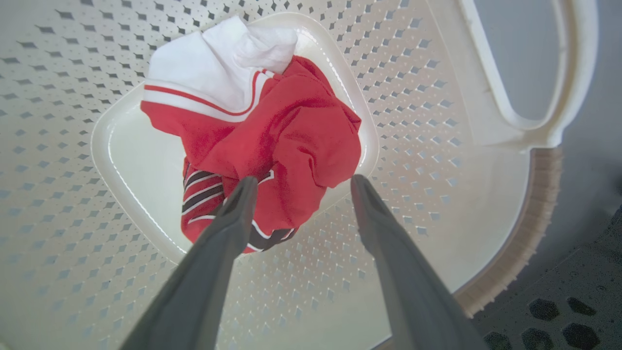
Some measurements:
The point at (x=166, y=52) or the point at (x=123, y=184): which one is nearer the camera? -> The point at (x=166, y=52), by the look of it.
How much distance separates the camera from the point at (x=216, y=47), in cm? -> The depth is 18.6cm.
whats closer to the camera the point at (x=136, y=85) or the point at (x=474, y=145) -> The point at (x=474, y=145) is closer.
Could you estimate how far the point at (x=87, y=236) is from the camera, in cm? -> It's 17.0cm away.
